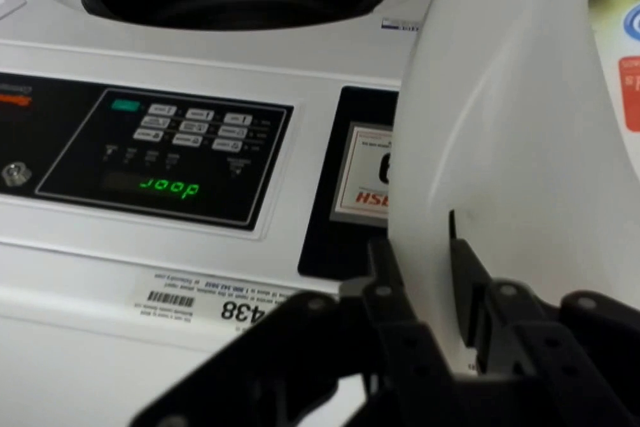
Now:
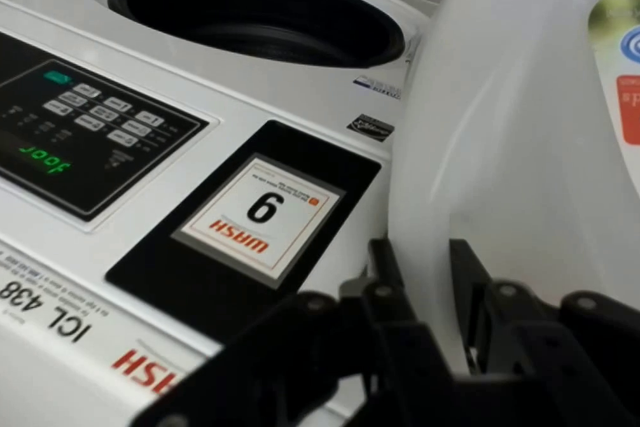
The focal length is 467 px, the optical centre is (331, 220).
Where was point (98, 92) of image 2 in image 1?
[174, 108]
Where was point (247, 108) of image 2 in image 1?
[316, 82]
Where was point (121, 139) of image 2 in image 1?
[227, 146]
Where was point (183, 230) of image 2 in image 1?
[336, 210]
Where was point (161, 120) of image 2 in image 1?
[250, 117]
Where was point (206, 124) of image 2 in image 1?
[291, 108]
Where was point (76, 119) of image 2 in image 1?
[173, 140]
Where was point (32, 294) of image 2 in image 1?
[250, 307]
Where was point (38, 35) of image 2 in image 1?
[73, 68]
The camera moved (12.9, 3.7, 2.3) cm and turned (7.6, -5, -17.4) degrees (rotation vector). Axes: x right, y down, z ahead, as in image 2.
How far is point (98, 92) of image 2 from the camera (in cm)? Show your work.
Match in image 1: (174, 108)
Lens distortion: small
Without the rotation = (174, 108) rotated by (-7.6, 5, 17.4) degrees = (251, 139)
Shift in x = 251 - 98 = 153 px
Pixels from centre = 251 - 331 = -80 px
Depth = (focal length · move right - pixels from centre · move ahead) / shift = (467 · 12.9 - (-80) · 2.3) / 153 = (6024.3 - (-184)) / 153 = 6208.3 / 153 = 40.6 cm
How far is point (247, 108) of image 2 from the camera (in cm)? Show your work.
Match in image 1: (316, 82)
Lens distortion: small
Without the rotation = (316, 82) rotated by (-7.6, 5, 17.4) degrees = (388, 154)
Shift in x = 388 - 247 = 141 px
Pixels from centre = 388 - 331 = 57 px
Depth = (focal length · move right - pixels from centre · move ahead) / shift = (467 · 12.9 - 57 · 2.3) / 141 = (6024.3 - 131.1) / 141 = 5893.2 / 141 = 41.8 cm
